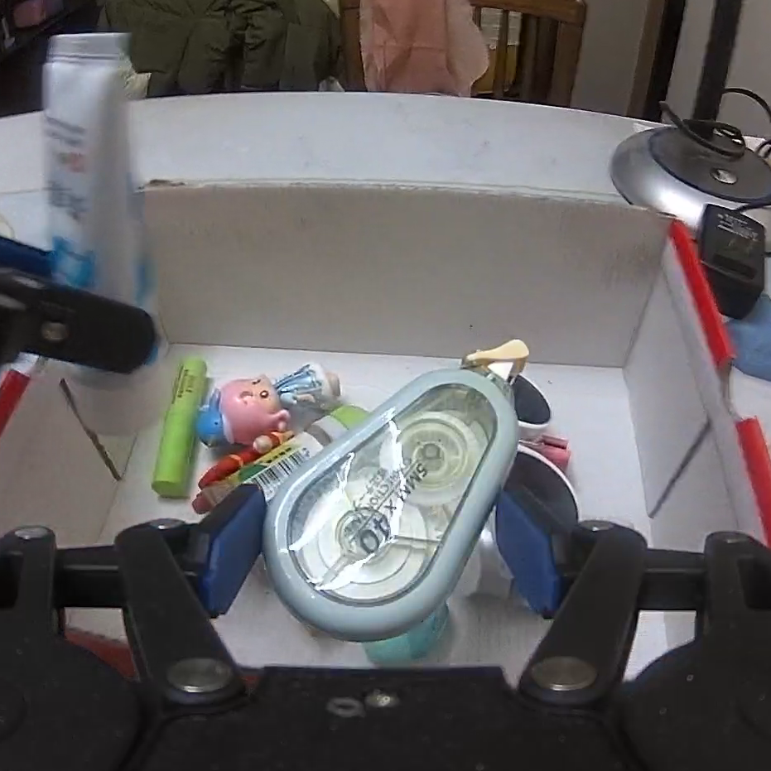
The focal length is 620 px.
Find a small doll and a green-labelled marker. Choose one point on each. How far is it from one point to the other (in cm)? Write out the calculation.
Small doll: at (242, 410), depth ≈ 29.9 cm
Green-labelled marker: at (178, 429), depth ≈ 30.4 cm
Difference in the image plane ≈ 3.7 cm
Depth difference = 30.4 − 29.9 = 0.5 cm
Total distance = √(difference in the image plane² + depth difference²) = √(3.7² + 0.5²) = 3.7 cm
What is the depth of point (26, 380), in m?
0.213
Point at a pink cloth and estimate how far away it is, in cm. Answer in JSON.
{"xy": [421, 44], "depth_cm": 104.9}
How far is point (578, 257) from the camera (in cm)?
30.1
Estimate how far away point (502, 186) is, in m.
0.491
